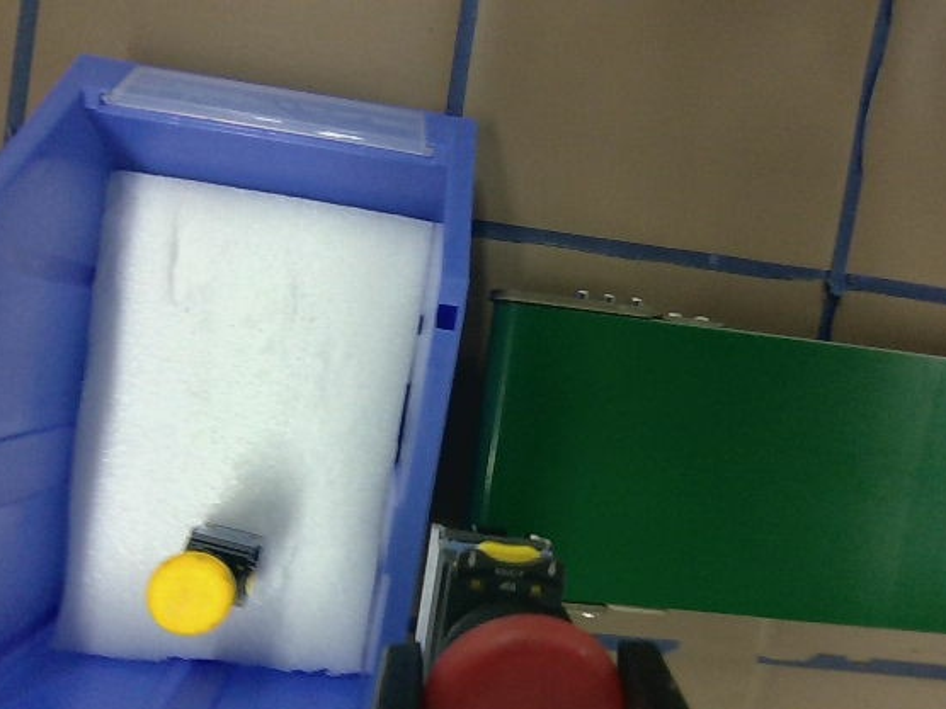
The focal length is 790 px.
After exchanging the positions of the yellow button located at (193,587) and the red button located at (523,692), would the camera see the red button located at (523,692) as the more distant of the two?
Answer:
Yes
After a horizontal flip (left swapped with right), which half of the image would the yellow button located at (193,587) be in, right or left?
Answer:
Right
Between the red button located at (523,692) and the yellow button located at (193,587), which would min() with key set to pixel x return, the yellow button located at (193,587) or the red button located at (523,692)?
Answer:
The yellow button
